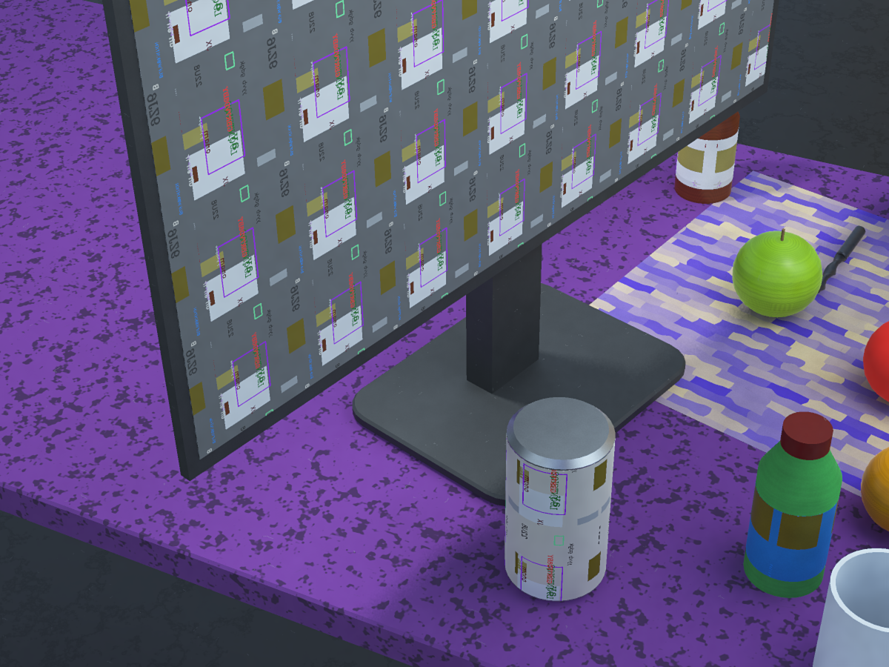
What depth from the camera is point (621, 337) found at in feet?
3.81

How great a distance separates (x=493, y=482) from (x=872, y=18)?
2556 mm

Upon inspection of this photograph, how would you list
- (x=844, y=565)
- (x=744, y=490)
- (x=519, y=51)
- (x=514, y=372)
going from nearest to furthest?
(x=844, y=565), (x=519, y=51), (x=744, y=490), (x=514, y=372)

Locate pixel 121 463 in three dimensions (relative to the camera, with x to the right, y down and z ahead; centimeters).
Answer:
(-23.1, 9.3, 107.0)

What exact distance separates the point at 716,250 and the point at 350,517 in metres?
0.43

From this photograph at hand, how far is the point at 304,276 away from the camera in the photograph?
87.1 cm

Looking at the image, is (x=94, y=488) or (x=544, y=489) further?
(x=94, y=488)

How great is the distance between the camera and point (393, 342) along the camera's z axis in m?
0.97

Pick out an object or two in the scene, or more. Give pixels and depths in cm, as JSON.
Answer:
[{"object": "monitor", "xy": [404, 201], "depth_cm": 91.5}, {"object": "bottle", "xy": [793, 509], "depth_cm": 91.2}]

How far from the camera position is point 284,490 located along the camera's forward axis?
104.4 cm

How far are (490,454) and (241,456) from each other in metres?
0.18

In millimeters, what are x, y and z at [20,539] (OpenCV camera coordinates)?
(-581, 282, 2047)

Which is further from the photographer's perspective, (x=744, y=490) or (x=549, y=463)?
(x=744, y=490)

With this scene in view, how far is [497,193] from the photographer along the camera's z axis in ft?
3.25

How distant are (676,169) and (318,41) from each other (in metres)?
0.60

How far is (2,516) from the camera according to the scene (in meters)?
2.08

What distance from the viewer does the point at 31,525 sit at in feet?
6.79

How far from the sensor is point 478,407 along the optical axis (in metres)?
1.10
